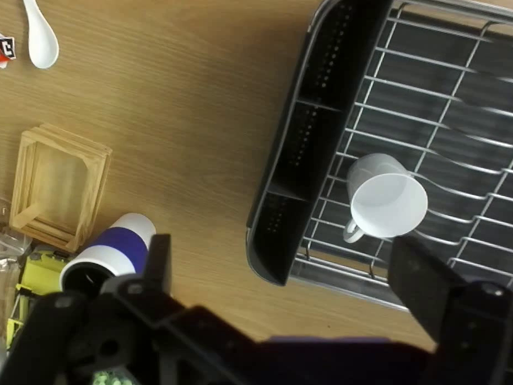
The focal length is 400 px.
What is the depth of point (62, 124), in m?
0.598
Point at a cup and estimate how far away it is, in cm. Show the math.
Position in the image: (388, 203)
Opposite edges: (348, 198), (427, 198)
Apparent span = 427 - 348 = 79 px
Physical span ≈ 7.7 cm
Depth = focal length * physical span / apparent span = 400 * 7.7 / 79 = 39.0 cm
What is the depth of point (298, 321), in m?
0.663
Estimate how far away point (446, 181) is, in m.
0.492
